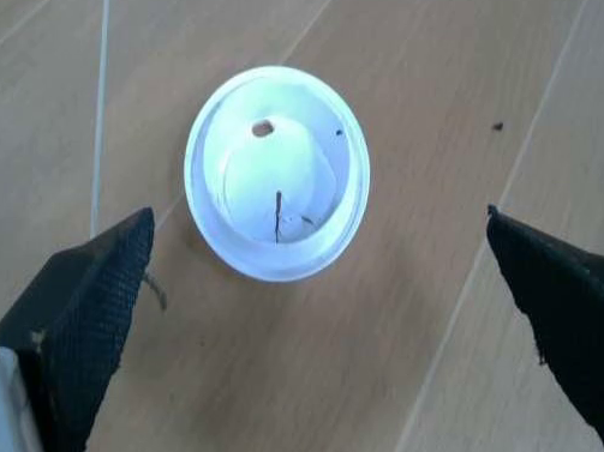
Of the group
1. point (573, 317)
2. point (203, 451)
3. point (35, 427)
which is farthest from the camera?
point (203, 451)

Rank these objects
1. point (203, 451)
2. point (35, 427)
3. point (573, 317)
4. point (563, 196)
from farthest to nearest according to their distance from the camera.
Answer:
point (563, 196), point (203, 451), point (573, 317), point (35, 427)

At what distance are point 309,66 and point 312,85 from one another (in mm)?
28

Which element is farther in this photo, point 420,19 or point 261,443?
point 420,19

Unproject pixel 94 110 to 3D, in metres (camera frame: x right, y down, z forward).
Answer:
(-0.120, -0.050, 0.217)

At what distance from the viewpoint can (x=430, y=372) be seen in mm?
191

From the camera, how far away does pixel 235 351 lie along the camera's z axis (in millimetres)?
184

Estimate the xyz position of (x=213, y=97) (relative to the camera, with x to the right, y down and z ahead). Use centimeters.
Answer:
(-4.8, -5.2, 20.6)

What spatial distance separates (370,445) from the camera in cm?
17.8

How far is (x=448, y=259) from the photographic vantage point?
21.0 cm

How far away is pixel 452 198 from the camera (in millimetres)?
222

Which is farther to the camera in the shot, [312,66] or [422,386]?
[312,66]

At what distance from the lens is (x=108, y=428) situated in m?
0.168

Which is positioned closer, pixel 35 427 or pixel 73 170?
pixel 35 427

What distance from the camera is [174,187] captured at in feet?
0.681

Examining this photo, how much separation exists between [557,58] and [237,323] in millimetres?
245

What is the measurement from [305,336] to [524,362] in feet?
0.353

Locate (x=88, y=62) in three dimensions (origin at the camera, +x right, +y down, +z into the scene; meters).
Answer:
(-0.130, -0.075, 0.228)

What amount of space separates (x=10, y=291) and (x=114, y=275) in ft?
0.440

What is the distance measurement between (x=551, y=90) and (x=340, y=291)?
17.6cm

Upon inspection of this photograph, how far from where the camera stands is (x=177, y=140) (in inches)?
8.53

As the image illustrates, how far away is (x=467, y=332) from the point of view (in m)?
0.199

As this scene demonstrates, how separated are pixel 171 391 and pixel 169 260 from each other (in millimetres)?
48
